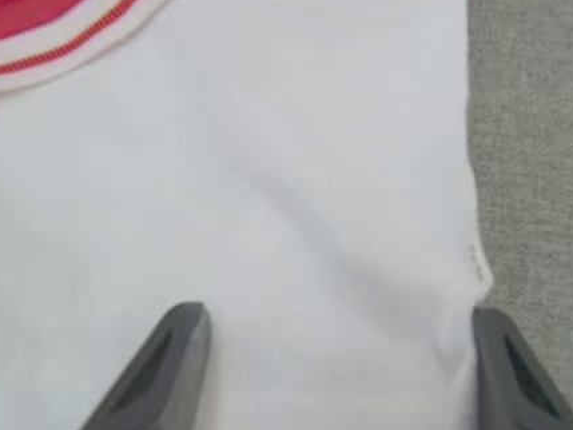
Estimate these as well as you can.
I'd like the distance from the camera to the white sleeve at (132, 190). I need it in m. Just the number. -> 0.123
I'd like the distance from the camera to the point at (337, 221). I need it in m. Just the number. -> 0.111
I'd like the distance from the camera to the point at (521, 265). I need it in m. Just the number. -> 0.118
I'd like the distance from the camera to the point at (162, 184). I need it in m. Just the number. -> 0.123
